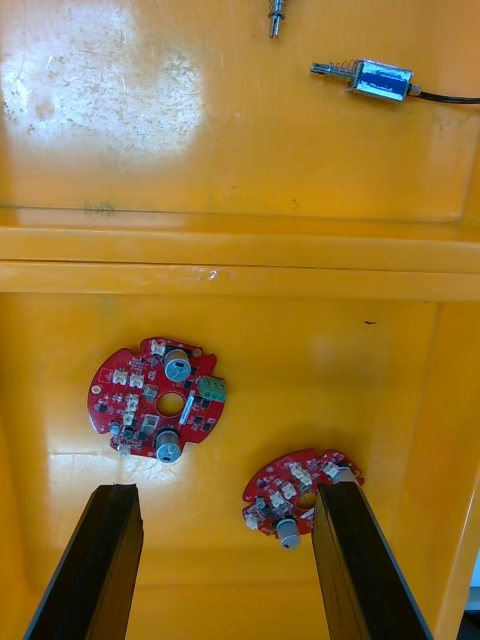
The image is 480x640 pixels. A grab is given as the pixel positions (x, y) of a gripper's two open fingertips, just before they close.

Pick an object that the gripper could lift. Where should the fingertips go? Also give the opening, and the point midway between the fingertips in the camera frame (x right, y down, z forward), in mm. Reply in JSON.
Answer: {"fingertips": [[112, 334], [233, 393]], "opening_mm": 90, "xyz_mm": [-37, 36, 262]}

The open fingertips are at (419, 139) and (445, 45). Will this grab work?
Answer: No

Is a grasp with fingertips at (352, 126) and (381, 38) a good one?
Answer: Yes

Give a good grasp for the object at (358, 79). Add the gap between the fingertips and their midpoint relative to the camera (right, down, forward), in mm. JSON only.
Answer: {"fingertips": [[346, 116], [365, 43]], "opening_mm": 38, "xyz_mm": [71, -130, 220]}

